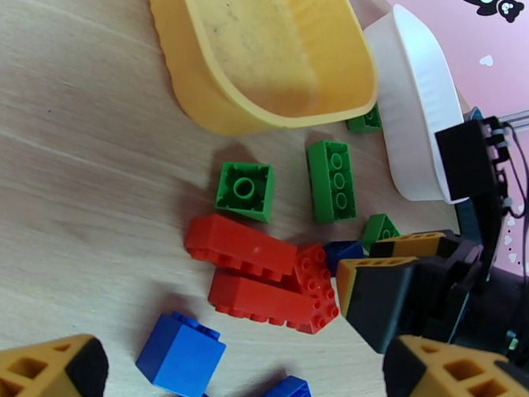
Looking at the blue brick at pixel (182, 352), would the green lego at pixel (328, 157) have to come closer to the camera or go farther from it to end up there?

Closer

Looking at the picture, is the blue brick at pixel (182, 352) down or up from the yellow tub at pixel (264, 46)? Just say which.

Down

Determine if the blue brick at pixel (182, 352) sits right or left of the green lego at pixel (328, 157) in the picture.

Left

Find the yellow tub at pixel (264, 46) in the image. Is the blue brick at pixel (182, 352) to the right or left of it?

Left

